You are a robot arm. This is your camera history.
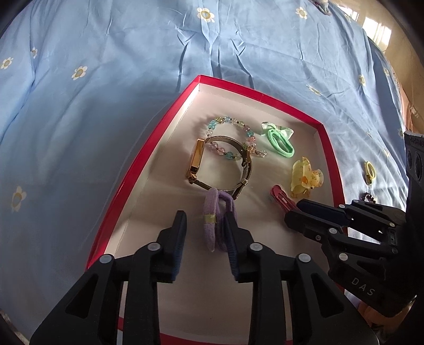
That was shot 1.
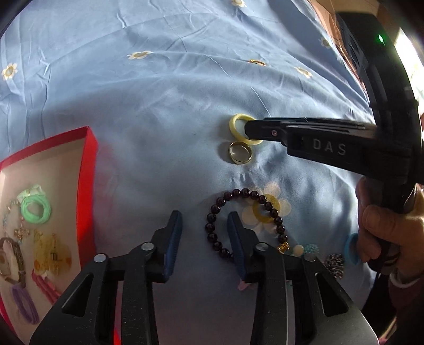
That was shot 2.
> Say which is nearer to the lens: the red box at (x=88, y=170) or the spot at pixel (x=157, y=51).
red box at (x=88, y=170)
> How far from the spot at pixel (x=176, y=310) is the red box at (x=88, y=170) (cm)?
13.4
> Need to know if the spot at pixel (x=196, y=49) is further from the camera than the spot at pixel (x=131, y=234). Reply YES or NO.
YES.
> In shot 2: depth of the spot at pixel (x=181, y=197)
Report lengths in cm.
12.9
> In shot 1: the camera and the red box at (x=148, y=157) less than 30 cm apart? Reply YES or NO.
YES.
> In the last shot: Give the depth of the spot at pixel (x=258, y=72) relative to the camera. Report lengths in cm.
20.3
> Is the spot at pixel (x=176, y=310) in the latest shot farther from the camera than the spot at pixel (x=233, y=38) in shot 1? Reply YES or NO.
NO.
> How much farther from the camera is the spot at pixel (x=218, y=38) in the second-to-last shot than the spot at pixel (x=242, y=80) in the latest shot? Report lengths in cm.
9.2
